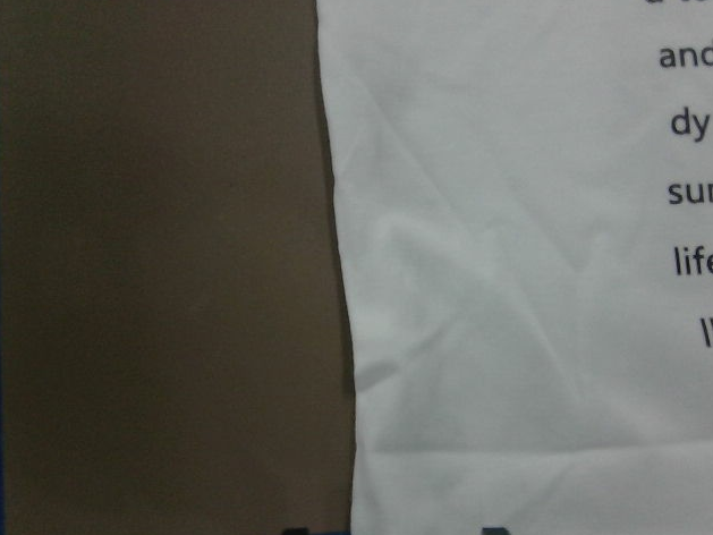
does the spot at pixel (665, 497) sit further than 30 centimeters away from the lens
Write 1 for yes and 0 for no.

0

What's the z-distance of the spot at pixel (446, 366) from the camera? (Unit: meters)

Looks like 0.160 meters.

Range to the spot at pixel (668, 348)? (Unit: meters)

That's 0.160 meters.

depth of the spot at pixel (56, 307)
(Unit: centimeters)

I'd say 16.3 centimeters.

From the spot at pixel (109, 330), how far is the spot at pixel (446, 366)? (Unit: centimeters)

About 10.4 centimeters, straight-line.

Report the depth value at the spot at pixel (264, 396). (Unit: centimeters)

I'd estimate 16.1 centimeters.

